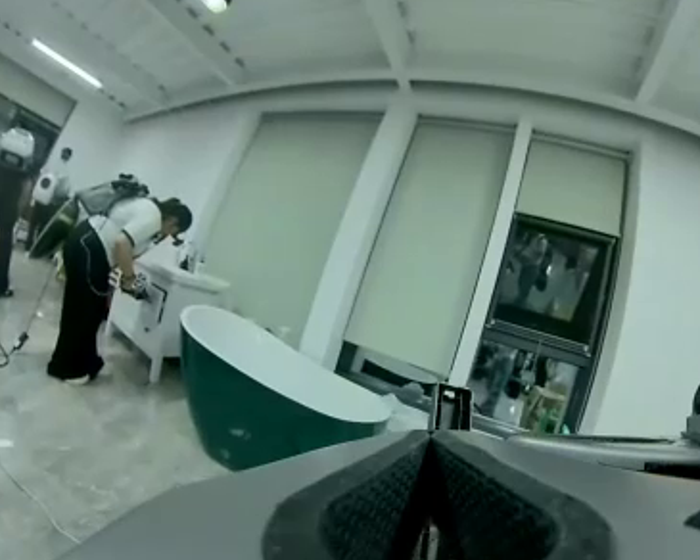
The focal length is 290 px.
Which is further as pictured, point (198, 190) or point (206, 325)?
point (198, 190)

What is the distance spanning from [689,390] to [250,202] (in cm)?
351.0

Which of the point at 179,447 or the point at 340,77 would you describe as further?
the point at 340,77

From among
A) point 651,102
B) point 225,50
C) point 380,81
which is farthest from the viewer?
point 225,50

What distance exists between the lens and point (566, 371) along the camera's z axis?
1422mm

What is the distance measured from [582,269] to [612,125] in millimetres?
1041

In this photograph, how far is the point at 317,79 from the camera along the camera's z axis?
2315 millimetres

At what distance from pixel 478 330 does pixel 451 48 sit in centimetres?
199.2

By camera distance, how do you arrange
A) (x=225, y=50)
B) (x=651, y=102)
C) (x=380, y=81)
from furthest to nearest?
1. (x=225, y=50)
2. (x=380, y=81)
3. (x=651, y=102)

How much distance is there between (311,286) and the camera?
2.14m

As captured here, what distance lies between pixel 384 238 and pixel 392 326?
0.62 m

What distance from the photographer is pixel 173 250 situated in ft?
8.80

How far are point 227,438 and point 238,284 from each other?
138.3cm

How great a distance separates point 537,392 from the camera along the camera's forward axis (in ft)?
4.90

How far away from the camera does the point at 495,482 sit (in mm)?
58

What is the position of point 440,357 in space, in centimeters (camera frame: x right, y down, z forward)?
(54.8, 49.1, 170.5)

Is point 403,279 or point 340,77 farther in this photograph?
point 340,77

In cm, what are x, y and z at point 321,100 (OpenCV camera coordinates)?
(-31.4, -157.4, 239.4)

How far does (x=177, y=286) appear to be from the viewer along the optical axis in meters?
2.00

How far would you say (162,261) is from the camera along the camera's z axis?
2738mm

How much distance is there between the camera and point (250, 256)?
246.3 centimetres

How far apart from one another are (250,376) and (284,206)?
5.139ft

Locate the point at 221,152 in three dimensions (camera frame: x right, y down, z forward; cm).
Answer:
(-133.0, -126.0, 281.8)
